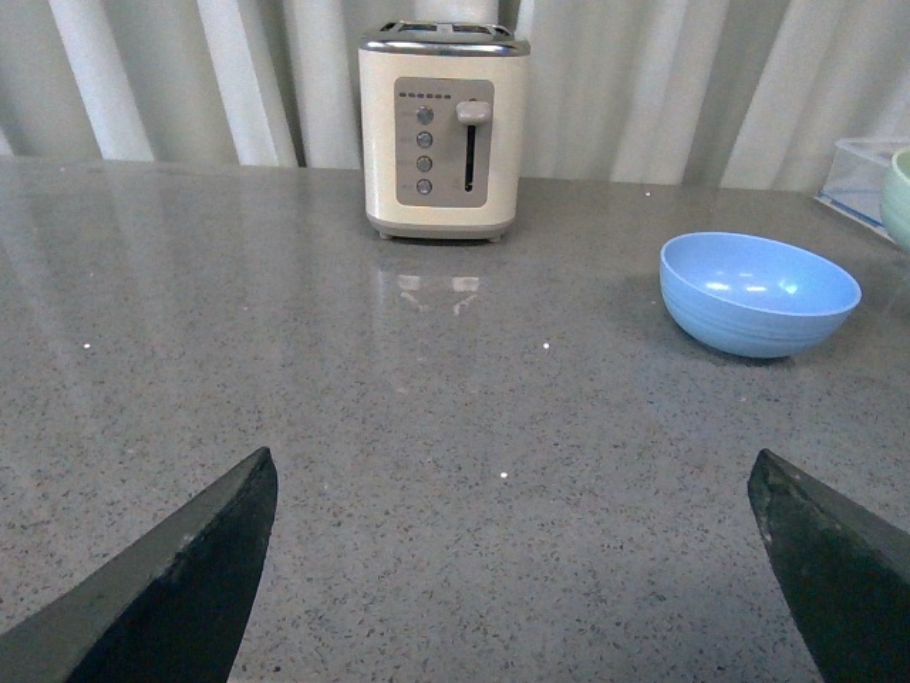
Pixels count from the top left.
Q1. Do you need to move left to be aligned with the blue bowl at (x=785, y=316)?
A) No B) Yes
A1. A

Q2. how much to nudge the hand left or right for the cream toaster
A2. left: 16 mm

Q3. What's the along-axis gap between the gripper tips and the blue bowl at (x=785, y=316)?
A) 28 mm B) 116 mm C) 57 mm D) 236 mm
A3. D

Q4. How far does the hand need to go straight ahead to be even with the cream toaster?
A) 284 mm B) 441 mm C) 183 mm D) 685 mm
A4. B

Q5. As viewed from the wrist camera, by how much is the cream toaster above or below the gripper's line?
A) up: 24 mm B) down: 24 mm
A5. A

